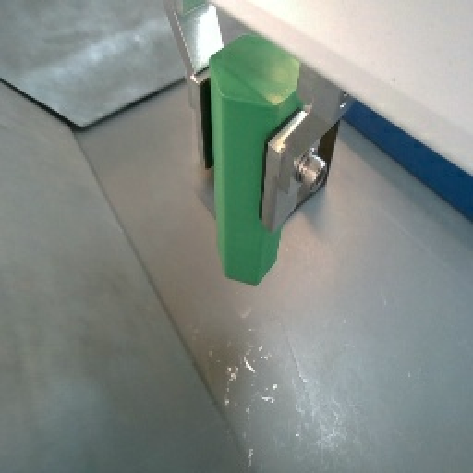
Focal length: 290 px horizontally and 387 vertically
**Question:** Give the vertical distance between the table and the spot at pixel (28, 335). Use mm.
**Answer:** Its height is 90 millimeters.

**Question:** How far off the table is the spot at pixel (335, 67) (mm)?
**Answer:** It's 211 millimeters up.

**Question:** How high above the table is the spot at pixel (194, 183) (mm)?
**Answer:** Its height is 0 millimeters.

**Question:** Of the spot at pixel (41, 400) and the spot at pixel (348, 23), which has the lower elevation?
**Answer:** The spot at pixel (41, 400) is lower.

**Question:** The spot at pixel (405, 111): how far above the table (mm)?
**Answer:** It's 209 millimeters up.

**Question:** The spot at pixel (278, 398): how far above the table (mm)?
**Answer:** It's 0 millimeters up.

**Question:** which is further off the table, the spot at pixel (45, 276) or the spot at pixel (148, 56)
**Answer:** The spot at pixel (45, 276) is higher.

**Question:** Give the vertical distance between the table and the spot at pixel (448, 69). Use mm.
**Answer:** It's 217 millimeters up.

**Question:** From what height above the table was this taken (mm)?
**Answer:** It's 246 millimeters up.

